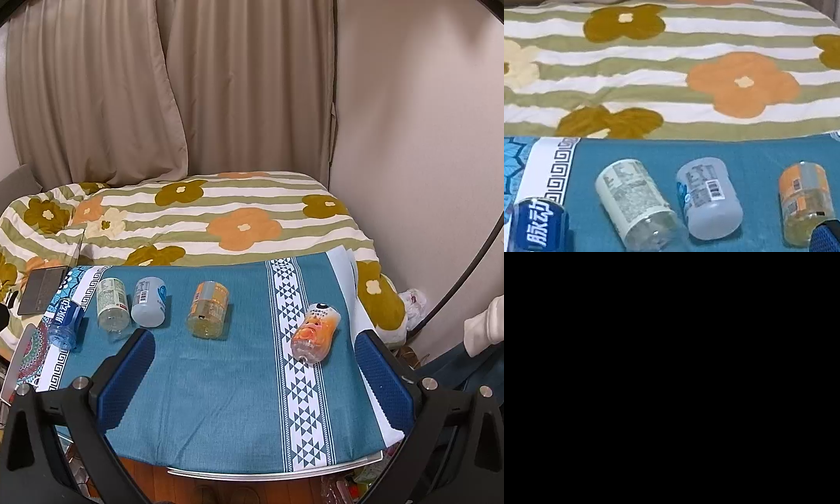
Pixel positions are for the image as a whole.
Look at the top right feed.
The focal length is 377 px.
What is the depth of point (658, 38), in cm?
111.0
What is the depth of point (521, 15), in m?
1.24
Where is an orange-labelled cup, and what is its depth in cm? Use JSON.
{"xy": [804, 203], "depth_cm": 36.3}
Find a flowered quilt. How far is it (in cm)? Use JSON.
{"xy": [657, 69], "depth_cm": 99.8}
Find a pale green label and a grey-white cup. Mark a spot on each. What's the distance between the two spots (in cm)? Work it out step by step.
Pale green label: at (628, 193), depth: about 37.6 cm
Grey-white cup: at (709, 198), depth: about 37.0 cm
Offset in the image plane: about 8.1 cm
Depth offset = 37.6 - 37.0 = 0.6 cm
Distance = sqrt(offset in the image plane^2 + depth offset^2) = sqrt(8.1^2 + 0.6^2) = 8.1 cm
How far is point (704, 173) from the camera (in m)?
0.40
